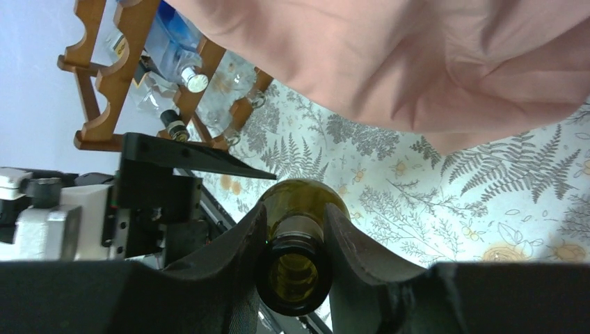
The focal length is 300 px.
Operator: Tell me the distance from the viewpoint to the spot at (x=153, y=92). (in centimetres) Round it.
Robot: It's 50cm away.
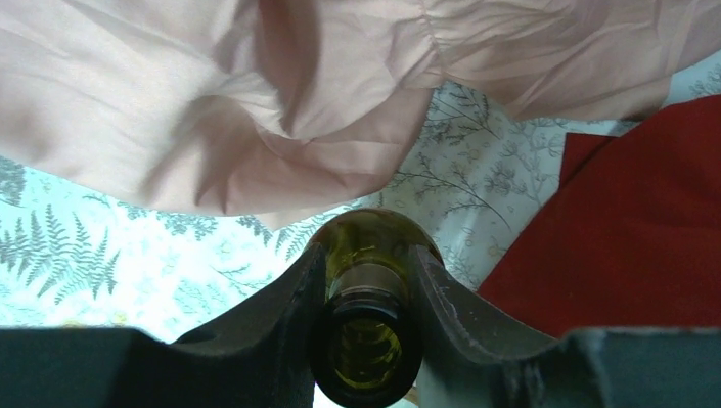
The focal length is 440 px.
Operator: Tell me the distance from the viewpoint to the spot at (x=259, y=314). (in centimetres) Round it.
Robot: It's 9cm away.
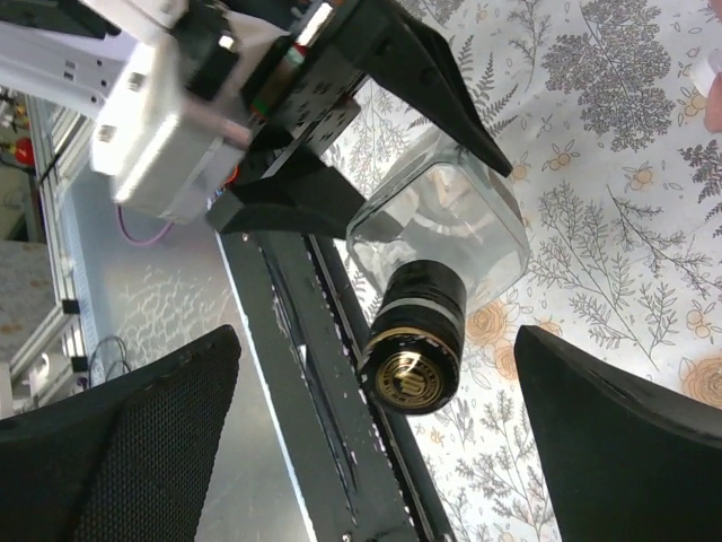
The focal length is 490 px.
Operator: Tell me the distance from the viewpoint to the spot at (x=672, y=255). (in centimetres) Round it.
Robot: It's 33cm away.
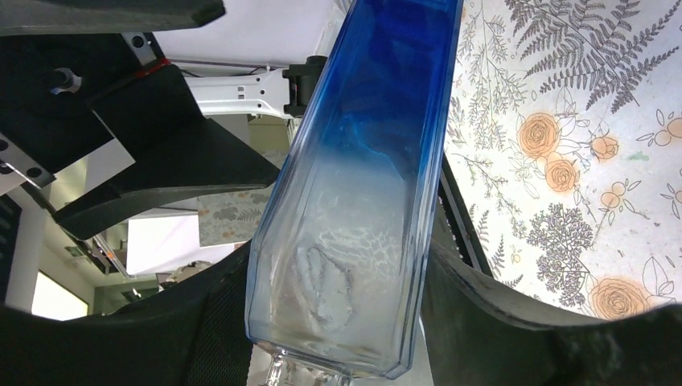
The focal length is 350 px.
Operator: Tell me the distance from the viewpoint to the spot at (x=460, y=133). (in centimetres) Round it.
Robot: It's 40cm away.
